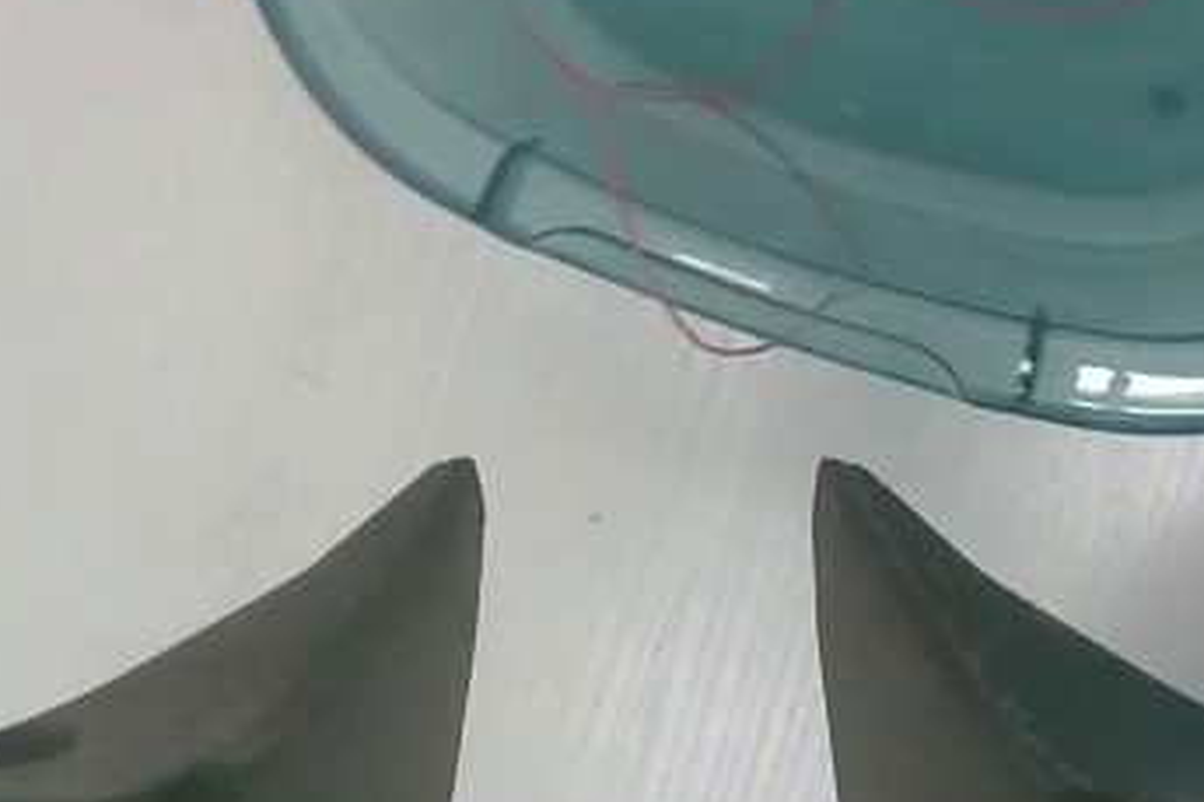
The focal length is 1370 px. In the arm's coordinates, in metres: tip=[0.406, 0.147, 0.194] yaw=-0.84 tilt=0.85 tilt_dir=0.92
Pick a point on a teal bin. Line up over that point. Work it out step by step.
Teal bin: pixel (1083, 159)
Going straight down, the gripper lands at: (806, 392)
Gap right in the picture ≈ 0.063 m
Gap up in the picture ≈ 0.054 m
Picture right, in the arm's axes = (cos(yaw), sin(yaw)) = (cos(-0.84), sin(-0.84)) = (0.667, -0.745)
Picture up, in the arm's axes = (-sin(yaw), cos(yaw)) = (0.745, 0.667)
Move = gap right × picture right + gap up × picture up = 0.063 × (0.667, -0.745) + 0.054 × (0.745, 0.667) = (0.082, -0.011) m
Goal = tip + move = (0.406, 0.147) + (0.082, -0.011) = (0.488, 0.136) m
Distance to move = √(0.082² + (-0.011)²) = 0.083 m
Lined up to begin with (within 0.02 m)? 0.083 ≥ 0.02, so no
